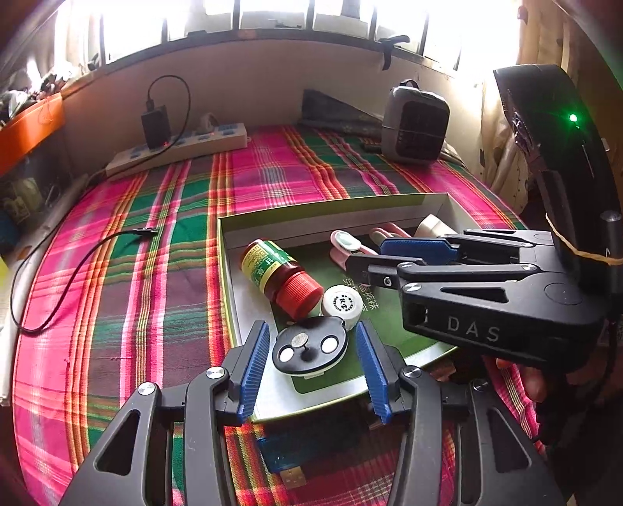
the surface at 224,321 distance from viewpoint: 6 in.
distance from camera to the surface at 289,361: 5 in.
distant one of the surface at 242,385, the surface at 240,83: The surface at 240,83.
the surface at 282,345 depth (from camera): 5 in.
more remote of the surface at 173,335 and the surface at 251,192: The surface at 251,192.
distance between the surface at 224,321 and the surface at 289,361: 2 in.
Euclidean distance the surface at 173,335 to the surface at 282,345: 3 in.
